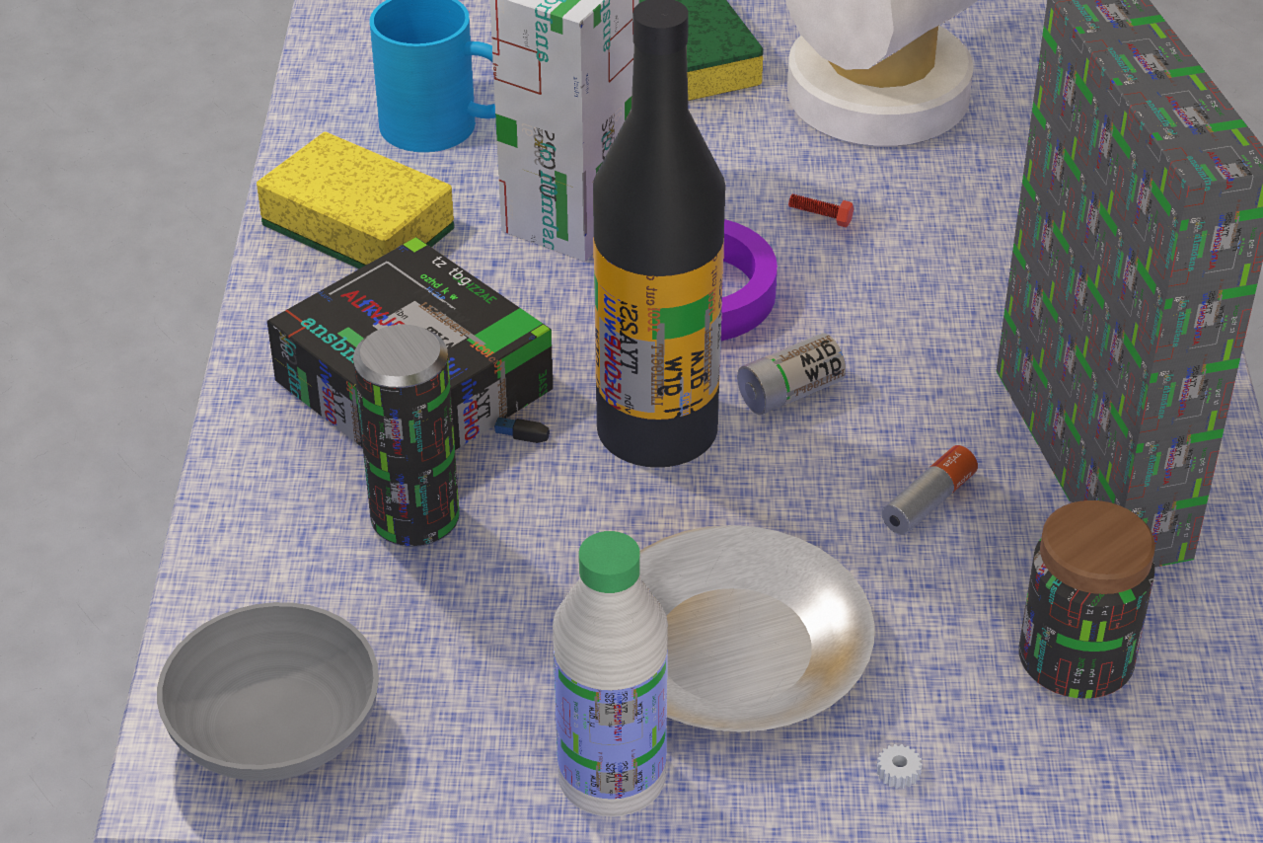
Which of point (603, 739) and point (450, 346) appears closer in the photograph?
point (603, 739)

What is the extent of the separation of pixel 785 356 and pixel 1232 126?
347 millimetres

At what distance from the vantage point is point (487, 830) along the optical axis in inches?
48.00

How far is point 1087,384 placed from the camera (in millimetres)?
1340

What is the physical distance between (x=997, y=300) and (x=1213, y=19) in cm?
156.3

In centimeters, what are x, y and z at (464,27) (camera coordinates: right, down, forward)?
(-11.7, -27.6, 162.5)

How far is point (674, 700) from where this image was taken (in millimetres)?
1270

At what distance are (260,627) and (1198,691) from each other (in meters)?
0.52

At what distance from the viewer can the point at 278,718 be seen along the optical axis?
127.1 centimetres

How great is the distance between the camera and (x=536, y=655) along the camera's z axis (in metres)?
1.31

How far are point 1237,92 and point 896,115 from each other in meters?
1.32

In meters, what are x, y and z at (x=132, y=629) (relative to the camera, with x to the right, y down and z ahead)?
(-0.469, 0.196, 2.184)

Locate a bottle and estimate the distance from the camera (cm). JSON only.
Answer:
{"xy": [658, 261], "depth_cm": 131.6}

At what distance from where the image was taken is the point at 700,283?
1.34 m

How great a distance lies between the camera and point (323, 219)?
1559mm

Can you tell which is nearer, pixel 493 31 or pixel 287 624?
pixel 287 624

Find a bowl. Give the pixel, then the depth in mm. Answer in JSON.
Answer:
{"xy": [268, 690], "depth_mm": 1286}

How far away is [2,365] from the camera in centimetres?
246.5

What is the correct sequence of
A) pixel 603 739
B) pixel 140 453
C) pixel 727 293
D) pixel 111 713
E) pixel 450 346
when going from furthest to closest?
pixel 140 453 > pixel 111 713 > pixel 727 293 > pixel 450 346 > pixel 603 739
